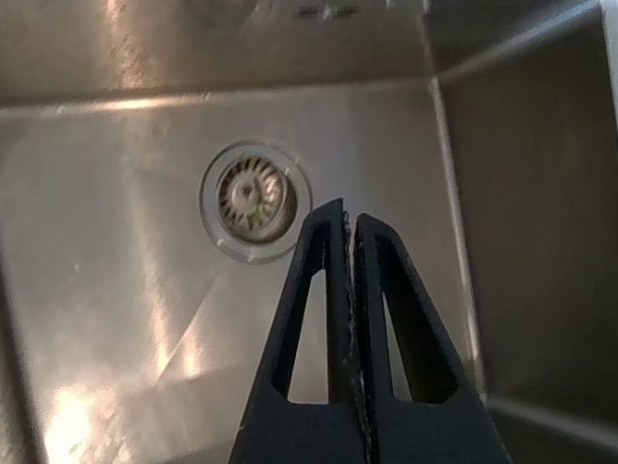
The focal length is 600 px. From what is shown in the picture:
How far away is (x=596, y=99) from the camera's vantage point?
51.8 cm

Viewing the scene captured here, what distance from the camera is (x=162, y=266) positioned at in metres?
0.516

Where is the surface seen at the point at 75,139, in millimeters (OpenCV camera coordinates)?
(-190, -75, 484)

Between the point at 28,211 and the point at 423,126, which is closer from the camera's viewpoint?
the point at 28,211

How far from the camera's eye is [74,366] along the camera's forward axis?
474 mm

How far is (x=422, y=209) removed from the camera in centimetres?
66.1

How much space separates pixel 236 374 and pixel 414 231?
247mm

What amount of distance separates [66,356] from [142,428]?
0.089m

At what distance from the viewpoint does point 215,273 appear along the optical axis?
1.772ft

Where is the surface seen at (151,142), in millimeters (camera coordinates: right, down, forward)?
(-136, -78, 518)

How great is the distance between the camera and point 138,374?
499 millimetres

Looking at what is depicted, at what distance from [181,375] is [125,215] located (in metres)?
0.147

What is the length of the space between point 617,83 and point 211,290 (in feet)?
1.263

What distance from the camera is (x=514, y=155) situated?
59.2cm

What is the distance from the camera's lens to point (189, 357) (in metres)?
0.523

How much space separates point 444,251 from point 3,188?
0.444m

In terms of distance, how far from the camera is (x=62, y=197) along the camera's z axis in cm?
47.7

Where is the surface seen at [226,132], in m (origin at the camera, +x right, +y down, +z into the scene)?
(-0.076, -0.091, 0.555)

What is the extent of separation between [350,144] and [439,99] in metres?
0.122
